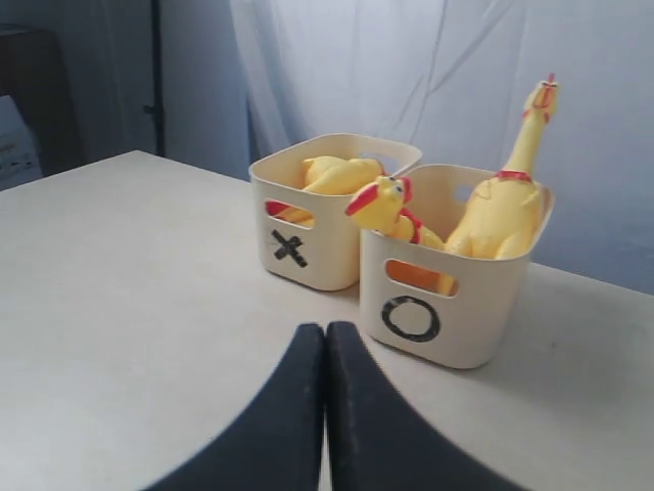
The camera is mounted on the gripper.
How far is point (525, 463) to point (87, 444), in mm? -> I get 387 millimetres.
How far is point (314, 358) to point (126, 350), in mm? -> I get 530 millimetres.
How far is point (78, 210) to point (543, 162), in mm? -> I get 795 millimetres.
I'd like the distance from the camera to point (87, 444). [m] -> 0.454 metres.
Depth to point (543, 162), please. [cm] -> Point (543, 162) sits about 82.7 centimetres away.
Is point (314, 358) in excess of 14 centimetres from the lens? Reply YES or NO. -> NO
